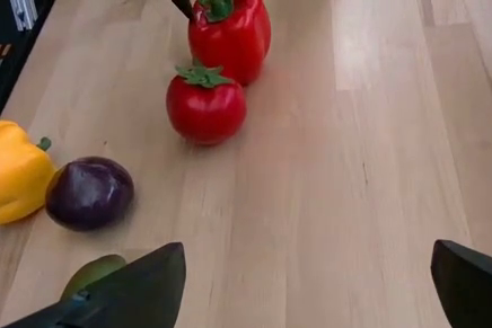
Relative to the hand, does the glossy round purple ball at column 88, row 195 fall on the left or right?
left

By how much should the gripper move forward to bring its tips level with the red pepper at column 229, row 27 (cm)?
25.9

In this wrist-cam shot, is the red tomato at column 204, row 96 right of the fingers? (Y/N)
N

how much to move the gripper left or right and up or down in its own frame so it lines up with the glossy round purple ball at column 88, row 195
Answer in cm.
left: 15.4 / down: 4.1

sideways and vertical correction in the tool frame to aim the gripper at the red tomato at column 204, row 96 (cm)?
left: 6.4 / up: 3.1

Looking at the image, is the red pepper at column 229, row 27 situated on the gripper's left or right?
left

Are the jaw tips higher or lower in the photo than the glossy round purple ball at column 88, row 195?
lower

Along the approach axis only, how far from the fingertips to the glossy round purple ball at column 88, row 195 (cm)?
17.8

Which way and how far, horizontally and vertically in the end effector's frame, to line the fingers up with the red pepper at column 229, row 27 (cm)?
left: 4.5 / up: 8.7

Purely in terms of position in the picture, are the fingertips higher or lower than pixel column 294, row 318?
higher

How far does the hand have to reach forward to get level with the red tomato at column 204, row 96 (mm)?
221

